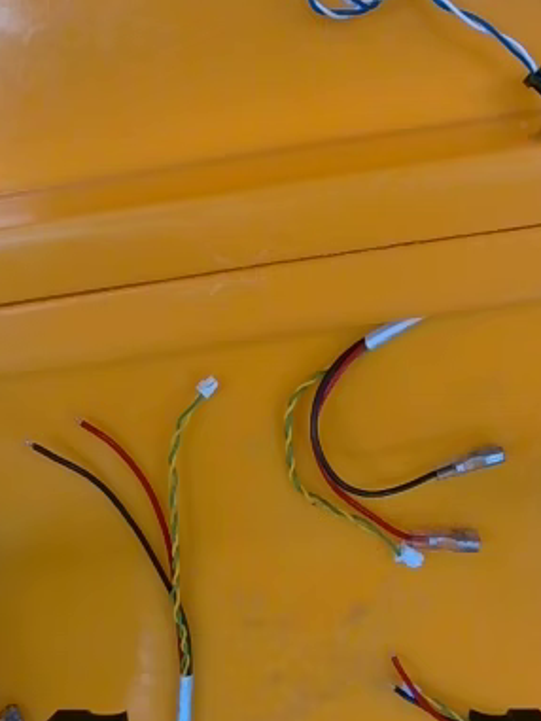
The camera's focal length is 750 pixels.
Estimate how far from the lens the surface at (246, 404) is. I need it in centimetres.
In this image, the depth of the surface at (246, 404) is roughly 22.8 cm.

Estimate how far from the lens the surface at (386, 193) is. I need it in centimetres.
In this image, the depth of the surface at (386, 193) is roughly 14.5 cm.

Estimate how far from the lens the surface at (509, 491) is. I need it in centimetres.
In this image, the depth of the surface at (509, 491) is roughly 23.2 cm.

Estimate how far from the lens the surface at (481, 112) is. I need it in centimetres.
In this image, the depth of the surface at (481, 112) is roughly 19.9 cm.

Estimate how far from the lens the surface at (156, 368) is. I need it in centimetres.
In this image, the depth of the surface at (156, 368) is roughly 22.6 cm.

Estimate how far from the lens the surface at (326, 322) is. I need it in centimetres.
In this image, the depth of the surface at (326, 322) is roughly 15.4 cm.

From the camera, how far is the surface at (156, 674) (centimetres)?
The distance between the lens and the surface at (156, 674) is 25.9 cm.

